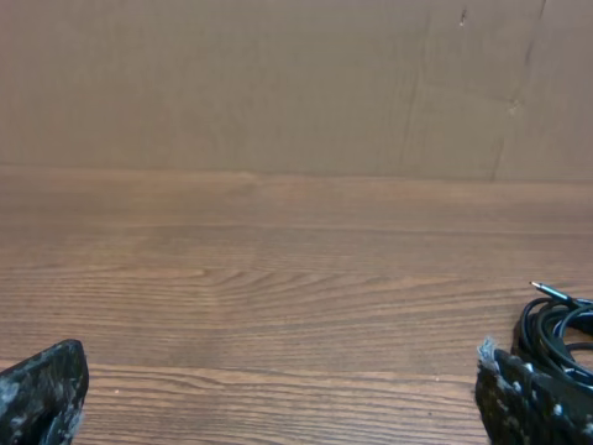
**Question:** Tell me the distance from the viewpoint to point (394, 387). [m] Number only.
**Answer:** 0.292

**Question:** 1.1 meters: is the brown cardboard wall at (263, 74) farther than that from the camera?
**Answer:** No.

**Question:** Depth to point (563, 252), please. [m] Number only.
**Answer:** 0.455

**Question:** distance from camera to point (365, 225) (m)? Number only.
**Answer:** 0.493

**Question:** Between point (124, 367) and point (431, 105), how much farther out is the latter (m)? Number only.
**Answer:** 0.282

